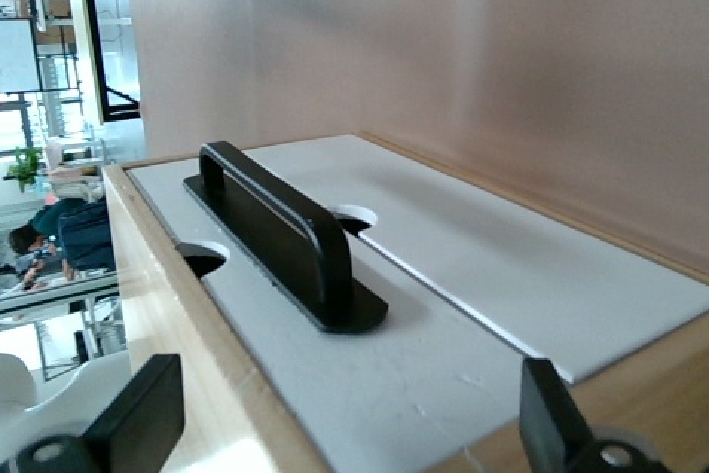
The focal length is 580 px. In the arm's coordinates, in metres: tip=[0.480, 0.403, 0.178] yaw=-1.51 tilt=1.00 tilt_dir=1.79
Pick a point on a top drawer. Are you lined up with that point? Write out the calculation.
Top drawer: pixel (363, 374)
Going straight down, the gripper lands at: (689, 236)
Offset right in the picture ≈ -0.016 m
Offset up in the picture ≈ -0.016 m
Picture right, in the arm's axes = (cos(yaw), sin(yaw)) = (cos(-1.51), sin(-1.51)) = (0.061, -0.998)
Picture up, in the arm's axes = (-sin(yaw), cos(yaw)) = (0.998, 0.061)
Move = offset right × picture right + offset up × picture up = -0.016 × (0.061, -0.998) + (-0.016) × (0.998, 0.061) = (-0.017, 0.015) m
Goal = tip + move = (0.480, 0.403) + (-0.017, 0.015) = (0.463, 0.418) m
Length of the move = √((-0.017)² + 0.015²) = 0.023 m
Lined up (within 0.02 m)? 0.023 ≥ 0.02, so no
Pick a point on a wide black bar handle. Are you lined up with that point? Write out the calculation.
Wide black bar handle: pixel (278, 234)
Going straight down, the gripper lands at: (689, 236)
Offset right in the picture ≈ -0.126 m
Offset up in the picture ≈ -0.007 m
Picture right, in the arm's axes = (cos(yaw), sin(yaw)) = (cos(-1.51), sin(-1.51)) = (0.061, -0.998)
Picture up, in the arm's axes = (-sin(yaw), cos(yaw)) = (0.998, 0.061)
Move = offset right × picture right + offset up × picture up = -0.126 × (0.061, -0.998) + (-0.007) × (0.998, 0.061) = (-0.015, 0.125) m
Goal = tip + move = (0.480, 0.403) + (-0.015, 0.125) = (0.465, 0.528) m
Length of the move = √((-0.015)² + 0.125²) = 0.126 m
Lined up (within 0.02 m)? 0.126 ≥ 0.02, so no
